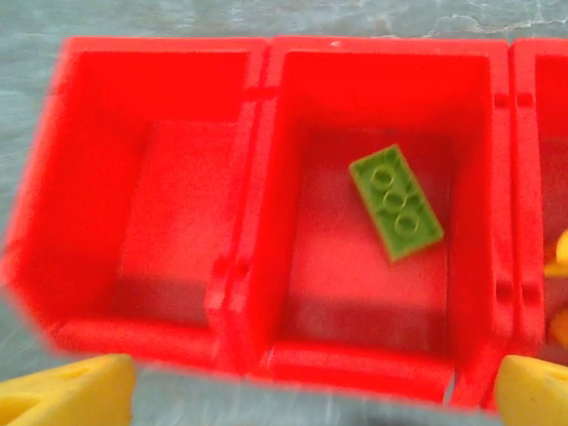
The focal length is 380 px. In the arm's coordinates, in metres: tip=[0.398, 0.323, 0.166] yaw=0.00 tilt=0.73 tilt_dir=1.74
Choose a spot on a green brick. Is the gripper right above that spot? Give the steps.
Green brick: pixel (403, 216)
Going straight down, the gripper lands at: (346, 353)
Offset right in the image ≈ 0.034 m
Offset up in the image ≈ 0.076 m
Image right, in the arm's axes = (cos(yaw), sin(yaw)) = (cos(0.00), sin(0.00)) = (1.000, 0.000)
Image up, in the arm's axes = (-sin(yaw), cos(yaw)) = (0.000, 1.000)
Move = offset right × image right + offset up × image up = 0.034 × (1.000, 0.000) + 0.076 × (0.000, 1.000) = (0.034, 0.076) m
New position = tip + move = (0.398, 0.323) + (0.034, 0.076) = (0.432, 0.399) m
Distance to move = √(0.034² + 0.076²) = 0.083 m
Lined up (within 0.02 m)? 0.083 ≥ 0.02, so no
